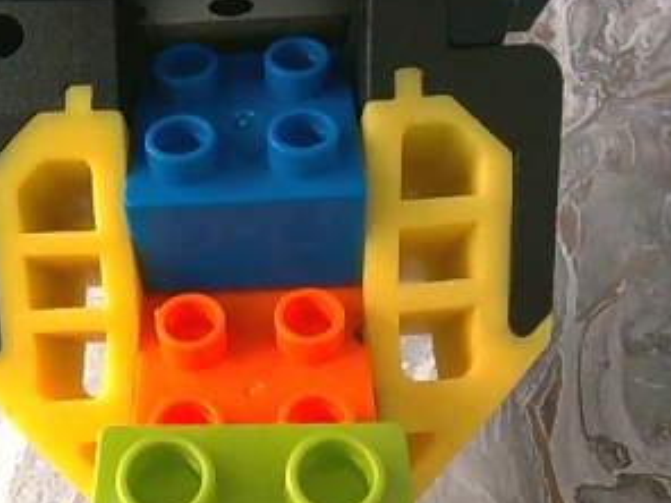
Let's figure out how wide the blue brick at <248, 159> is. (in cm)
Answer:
3.0 cm.
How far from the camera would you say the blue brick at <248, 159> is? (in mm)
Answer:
118 mm.
